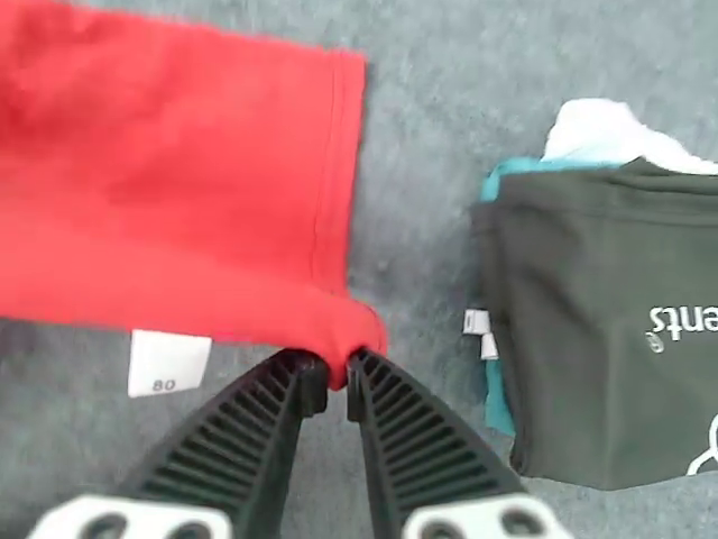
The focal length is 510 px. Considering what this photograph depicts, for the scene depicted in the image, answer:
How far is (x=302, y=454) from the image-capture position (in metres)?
0.27

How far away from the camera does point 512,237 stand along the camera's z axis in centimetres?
26.4

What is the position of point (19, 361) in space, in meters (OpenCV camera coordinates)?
(-0.163, 0.048, 0.249)

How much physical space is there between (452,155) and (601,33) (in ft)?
0.46

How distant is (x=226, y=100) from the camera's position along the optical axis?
0.26m

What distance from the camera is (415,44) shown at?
0.31 m

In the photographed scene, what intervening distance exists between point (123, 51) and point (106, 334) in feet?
0.46

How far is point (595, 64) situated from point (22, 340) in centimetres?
37.0

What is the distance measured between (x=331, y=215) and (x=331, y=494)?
0.15 meters

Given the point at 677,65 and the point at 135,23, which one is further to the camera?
the point at 677,65

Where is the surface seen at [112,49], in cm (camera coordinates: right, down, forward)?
(-11.6, -10.2, 24.6)

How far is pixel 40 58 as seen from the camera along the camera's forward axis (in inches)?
9.36

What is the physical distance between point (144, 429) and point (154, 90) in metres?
0.17

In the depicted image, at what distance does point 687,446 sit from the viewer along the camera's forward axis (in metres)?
0.25

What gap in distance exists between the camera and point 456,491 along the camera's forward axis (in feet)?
0.27

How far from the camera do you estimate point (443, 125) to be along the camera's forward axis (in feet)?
1.01

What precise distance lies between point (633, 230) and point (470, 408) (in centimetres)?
12.9

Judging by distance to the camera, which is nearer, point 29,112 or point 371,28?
point 29,112

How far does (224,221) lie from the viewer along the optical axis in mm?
245

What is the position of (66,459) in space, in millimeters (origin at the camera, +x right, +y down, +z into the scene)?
(-140, 96, 250)
